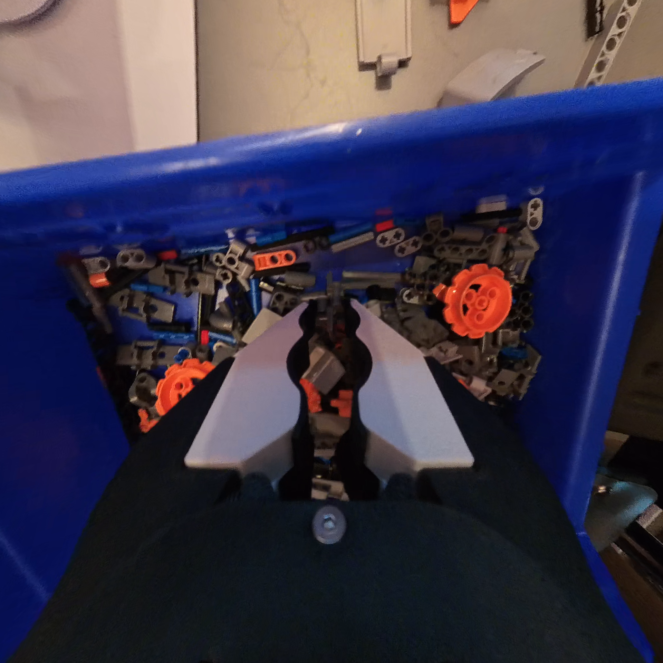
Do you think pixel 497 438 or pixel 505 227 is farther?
pixel 505 227

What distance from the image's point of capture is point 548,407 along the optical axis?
6.36 inches

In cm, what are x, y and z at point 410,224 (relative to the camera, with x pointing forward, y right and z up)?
(14.7, 4.2, 5.6)

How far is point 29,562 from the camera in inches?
4.99

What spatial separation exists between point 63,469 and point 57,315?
0.080m

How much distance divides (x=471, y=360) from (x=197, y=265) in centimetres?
16.6

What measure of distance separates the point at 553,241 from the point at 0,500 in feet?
0.929

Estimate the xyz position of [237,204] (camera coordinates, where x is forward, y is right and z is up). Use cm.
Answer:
(8.3, -2.8, 3.8)

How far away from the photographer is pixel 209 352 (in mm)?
166

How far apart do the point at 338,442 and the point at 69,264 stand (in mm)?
181

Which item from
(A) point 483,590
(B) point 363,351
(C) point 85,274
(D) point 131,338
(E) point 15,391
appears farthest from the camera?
(D) point 131,338

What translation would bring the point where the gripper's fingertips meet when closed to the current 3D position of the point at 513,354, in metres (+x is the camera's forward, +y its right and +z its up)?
(0.014, 0.109, -0.029)

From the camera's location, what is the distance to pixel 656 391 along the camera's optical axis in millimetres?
174

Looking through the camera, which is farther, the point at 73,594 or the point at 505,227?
the point at 505,227

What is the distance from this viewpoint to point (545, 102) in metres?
0.052

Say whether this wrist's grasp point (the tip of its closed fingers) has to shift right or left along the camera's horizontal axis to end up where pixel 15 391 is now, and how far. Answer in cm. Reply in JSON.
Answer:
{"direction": "left", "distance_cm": 14.5}

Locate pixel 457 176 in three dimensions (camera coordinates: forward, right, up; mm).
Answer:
(84, 38, 47)

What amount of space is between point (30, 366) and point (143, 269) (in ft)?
0.225

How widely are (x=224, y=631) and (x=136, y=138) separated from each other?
184 millimetres

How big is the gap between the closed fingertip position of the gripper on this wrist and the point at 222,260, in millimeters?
66

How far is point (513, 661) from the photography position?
0.036 meters

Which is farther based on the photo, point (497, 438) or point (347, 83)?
point (347, 83)

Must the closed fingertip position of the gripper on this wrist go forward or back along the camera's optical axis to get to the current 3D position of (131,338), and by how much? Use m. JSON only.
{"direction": "forward", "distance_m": 0.019}

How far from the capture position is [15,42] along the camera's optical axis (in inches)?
4.77

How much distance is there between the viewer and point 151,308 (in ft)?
0.534

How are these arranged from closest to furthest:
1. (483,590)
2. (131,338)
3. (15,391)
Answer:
1. (483,590)
2. (15,391)
3. (131,338)

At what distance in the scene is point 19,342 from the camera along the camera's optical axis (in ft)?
0.429
